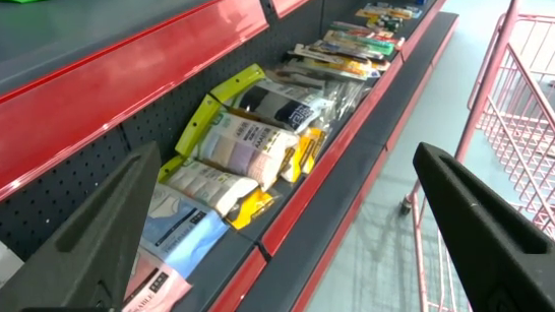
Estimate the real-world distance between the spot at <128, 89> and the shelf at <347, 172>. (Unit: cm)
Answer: 105.2
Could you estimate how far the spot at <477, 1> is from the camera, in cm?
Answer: 271.7
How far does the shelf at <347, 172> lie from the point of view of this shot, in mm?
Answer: 1194
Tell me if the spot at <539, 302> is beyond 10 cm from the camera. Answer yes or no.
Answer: no
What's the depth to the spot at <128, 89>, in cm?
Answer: 20.1
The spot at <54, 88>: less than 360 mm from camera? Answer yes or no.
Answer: yes
